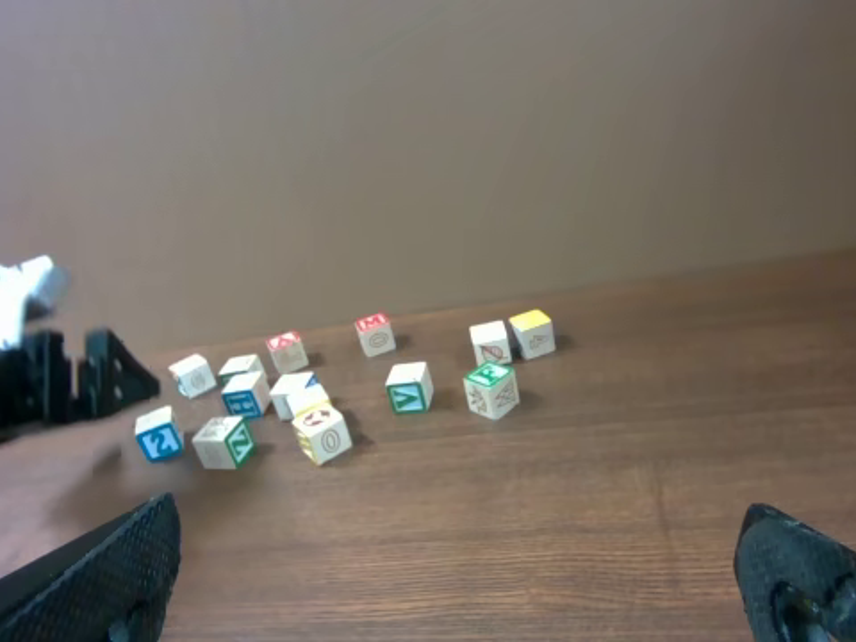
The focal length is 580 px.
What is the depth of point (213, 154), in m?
0.585
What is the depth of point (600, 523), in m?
0.328
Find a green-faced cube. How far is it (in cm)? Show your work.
Position in the image: (489, 382)
Edges: (491, 364), (491, 418)
Size in the image = 418 − 364 = 54 px
Actual size ≈ 4.0 cm
Depth = focal length × actual size ÷ size in the image = 580 × 4.0 ÷ 54 = 43.0 cm
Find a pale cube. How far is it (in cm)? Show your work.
Position in the image: (318, 427)
Edges: (311, 410), (335, 458)
Size in the image = √((335 − 311)² + (458 − 410)²) = 54 px
Actual size ≈ 4.0 cm
Depth = focal length × actual size ÷ size in the image = 580 × 4.0 ÷ 54 = 43.0 cm
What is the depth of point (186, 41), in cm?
53.8
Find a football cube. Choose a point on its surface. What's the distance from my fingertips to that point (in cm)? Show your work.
Where the fingertips would meet: pixel (456, 532), depth ≈ 9.5 cm
Football cube: pixel (223, 444), depth ≈ 43.5 cm
Ahead = object depth − fingertip depth = 43.5 − 9.5 = 34.0 cm
Right of the fingertips ≈ -17.6 cm
Down from the fingertips ≈ 5.9 cm
Straight-line distance = √(ahead² + right² + down²) = √(34.0² + (-17.6)² + 5.9²) = 38.7 cm
